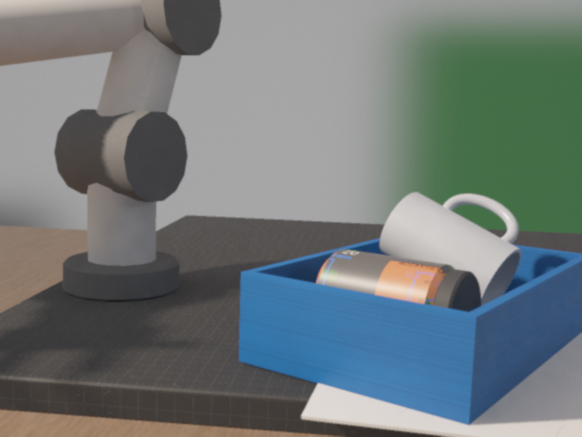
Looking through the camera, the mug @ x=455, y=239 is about 26 in away.
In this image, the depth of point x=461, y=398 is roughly 20 in.
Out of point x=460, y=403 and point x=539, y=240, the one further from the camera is point x=539, y=240.
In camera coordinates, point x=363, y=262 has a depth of 24 in.
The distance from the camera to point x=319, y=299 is 22 in.
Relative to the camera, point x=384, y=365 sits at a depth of 21 in.
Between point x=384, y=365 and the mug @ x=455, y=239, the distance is 6 in.
